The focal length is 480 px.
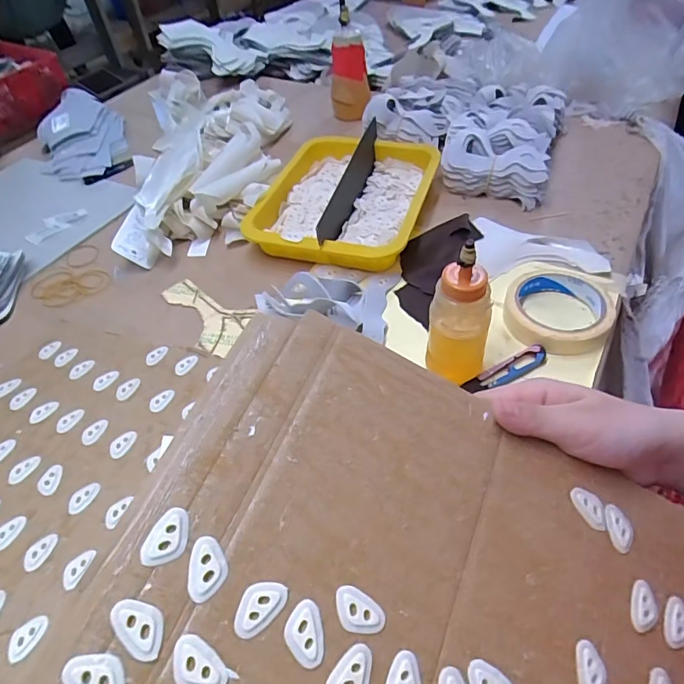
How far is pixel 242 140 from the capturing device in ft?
2.24

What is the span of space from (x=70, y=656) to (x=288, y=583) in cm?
9.1

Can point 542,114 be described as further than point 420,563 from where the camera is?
Yes

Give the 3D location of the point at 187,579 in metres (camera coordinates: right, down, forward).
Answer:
(-0.069, 0.106, 0.215)

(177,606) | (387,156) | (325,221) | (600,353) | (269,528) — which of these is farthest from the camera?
(387,156)

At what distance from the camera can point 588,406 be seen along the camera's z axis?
28.5 cm

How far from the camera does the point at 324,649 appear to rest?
0.22 meters

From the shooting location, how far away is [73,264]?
23.77 inches

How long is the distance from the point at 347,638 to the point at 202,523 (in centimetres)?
8.5

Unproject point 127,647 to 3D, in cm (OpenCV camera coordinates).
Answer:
(-8.9, 12.6, 19.9)

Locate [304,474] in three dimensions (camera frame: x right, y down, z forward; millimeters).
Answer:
(-19, 68, 245)

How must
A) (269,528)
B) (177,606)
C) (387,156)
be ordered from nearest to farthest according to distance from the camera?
(177,606)
(269,528)
(387,156)

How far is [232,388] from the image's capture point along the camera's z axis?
255 mm

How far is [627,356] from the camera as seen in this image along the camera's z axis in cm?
55.4

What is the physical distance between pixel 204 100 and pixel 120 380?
67.8 centimetres

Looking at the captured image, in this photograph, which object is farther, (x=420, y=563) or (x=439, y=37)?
(x=439, y=37)

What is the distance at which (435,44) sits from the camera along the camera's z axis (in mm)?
917

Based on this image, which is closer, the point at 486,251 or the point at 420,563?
the point at 420,563

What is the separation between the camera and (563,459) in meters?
0.29

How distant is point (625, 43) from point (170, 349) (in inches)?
34.09

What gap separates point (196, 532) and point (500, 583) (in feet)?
0.51

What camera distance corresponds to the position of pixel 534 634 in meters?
0.25

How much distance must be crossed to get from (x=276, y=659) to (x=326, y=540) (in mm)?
54
